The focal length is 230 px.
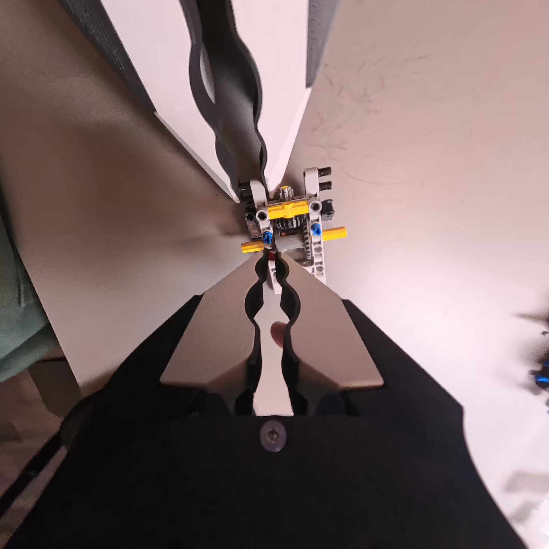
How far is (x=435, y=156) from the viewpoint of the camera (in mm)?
154

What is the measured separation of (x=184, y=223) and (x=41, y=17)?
0.133 meters

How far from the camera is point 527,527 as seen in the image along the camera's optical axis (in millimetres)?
254

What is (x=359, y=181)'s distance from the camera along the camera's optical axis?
160 millimetres

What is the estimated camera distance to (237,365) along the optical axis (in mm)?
68

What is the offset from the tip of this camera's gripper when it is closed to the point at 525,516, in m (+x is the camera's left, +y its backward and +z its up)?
(-0.311, -0.132, -0.314)

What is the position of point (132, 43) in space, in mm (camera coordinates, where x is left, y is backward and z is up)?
(50, -81, 81)

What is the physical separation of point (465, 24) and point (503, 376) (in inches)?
10.73

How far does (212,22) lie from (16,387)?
1.813m

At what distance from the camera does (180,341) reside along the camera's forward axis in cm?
7.5

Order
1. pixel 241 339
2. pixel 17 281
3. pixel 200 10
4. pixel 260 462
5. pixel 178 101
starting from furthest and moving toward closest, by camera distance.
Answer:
pixel 17 281, pixel 200 10, pixel 178 101, pixel 241 339, pixel 260 462

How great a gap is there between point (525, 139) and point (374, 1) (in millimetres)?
128

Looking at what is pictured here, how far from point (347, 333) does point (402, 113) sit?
150 mm

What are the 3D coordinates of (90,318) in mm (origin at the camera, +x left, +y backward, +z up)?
(158, -198, -38)

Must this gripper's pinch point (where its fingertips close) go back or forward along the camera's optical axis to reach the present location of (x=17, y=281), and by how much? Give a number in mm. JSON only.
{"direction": "forward", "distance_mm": 27}

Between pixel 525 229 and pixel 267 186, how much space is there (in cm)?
19.3

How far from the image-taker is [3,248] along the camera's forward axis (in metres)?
0.167

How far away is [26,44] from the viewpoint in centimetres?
13.5

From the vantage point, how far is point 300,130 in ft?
0.493

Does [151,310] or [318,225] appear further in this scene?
[151,310]

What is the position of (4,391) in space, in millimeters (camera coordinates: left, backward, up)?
(1390, -1186, -603)

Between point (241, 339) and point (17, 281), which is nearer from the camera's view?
point (241, 339)

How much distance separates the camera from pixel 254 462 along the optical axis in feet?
0.149

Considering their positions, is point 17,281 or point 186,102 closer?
point 186,102

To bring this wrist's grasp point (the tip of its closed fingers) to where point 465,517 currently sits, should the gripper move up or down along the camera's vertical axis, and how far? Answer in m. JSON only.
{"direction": "down", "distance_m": 0.056}

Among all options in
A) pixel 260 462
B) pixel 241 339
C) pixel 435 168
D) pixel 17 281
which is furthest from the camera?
pixel 17 281

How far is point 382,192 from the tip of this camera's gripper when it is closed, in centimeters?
8.8
